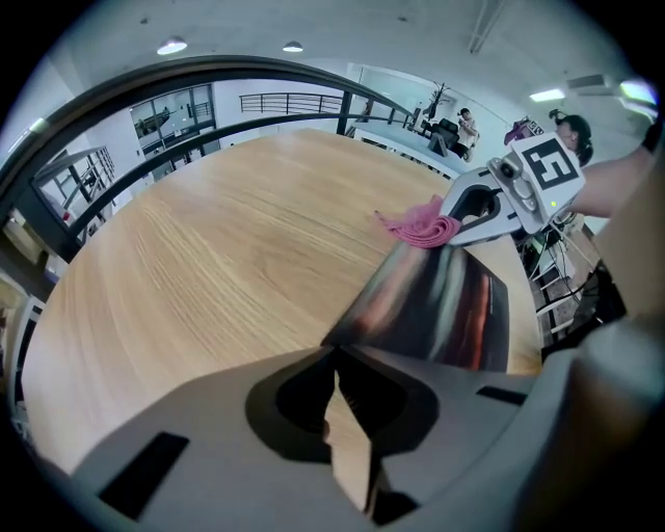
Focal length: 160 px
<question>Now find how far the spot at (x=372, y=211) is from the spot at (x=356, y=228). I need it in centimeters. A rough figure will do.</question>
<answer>5 cm.</answer>
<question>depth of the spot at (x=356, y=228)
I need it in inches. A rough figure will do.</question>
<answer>7 in.</answer>
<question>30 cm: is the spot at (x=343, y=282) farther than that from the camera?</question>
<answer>No.</answer>
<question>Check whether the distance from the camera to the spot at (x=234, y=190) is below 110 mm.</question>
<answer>No.</answer>
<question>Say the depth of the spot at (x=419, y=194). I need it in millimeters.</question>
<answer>276 mm.</answer>
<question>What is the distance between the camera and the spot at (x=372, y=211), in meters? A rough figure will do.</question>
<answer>0.21 m.</answer>
